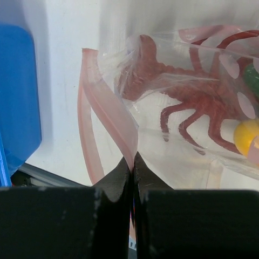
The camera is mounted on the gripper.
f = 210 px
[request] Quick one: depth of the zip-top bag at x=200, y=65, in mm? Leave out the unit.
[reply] 283
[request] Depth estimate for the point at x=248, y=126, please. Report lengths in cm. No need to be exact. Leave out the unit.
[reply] 27
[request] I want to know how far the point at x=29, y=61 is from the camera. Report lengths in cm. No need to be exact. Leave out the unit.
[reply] 35
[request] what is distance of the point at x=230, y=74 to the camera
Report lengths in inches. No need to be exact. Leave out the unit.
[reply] 11
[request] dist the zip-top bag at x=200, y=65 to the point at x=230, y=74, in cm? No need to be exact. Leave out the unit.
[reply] 4
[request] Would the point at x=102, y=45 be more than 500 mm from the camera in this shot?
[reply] No.
